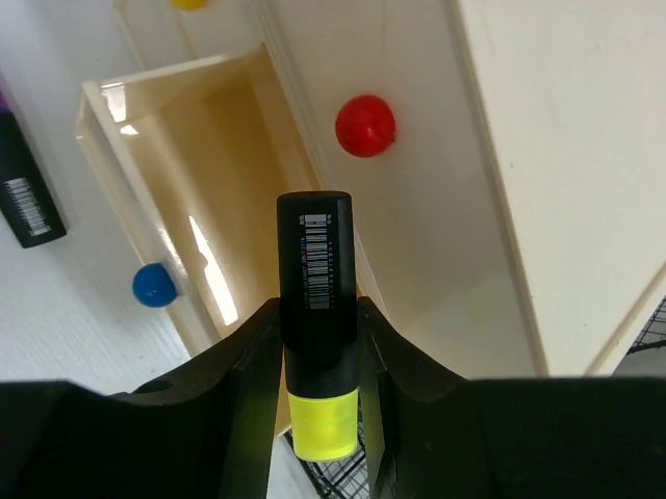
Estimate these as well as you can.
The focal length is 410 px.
What is the separation between the fingertips and the blue knob at x=153, y=288?
A: 7.2 cm
B: 4.9 cm
Answer: A
How far apart are the jaw tips and the red knob at x=366, y=122?
A: 23.9 cm
B: 12.5 cm
C: 6.5 cm
D: 3.4 cm
Answer: C
you're the gripper. is the purple-capped black highlighter at x=28, y=210 less than 8 cm from your fingertips?
A: No
B: Yes
Answer: A
How far do I shift left or right to line up with the yellow cap at x=325, y=423? In cm, please.
Answer: 0.2 cm to the right
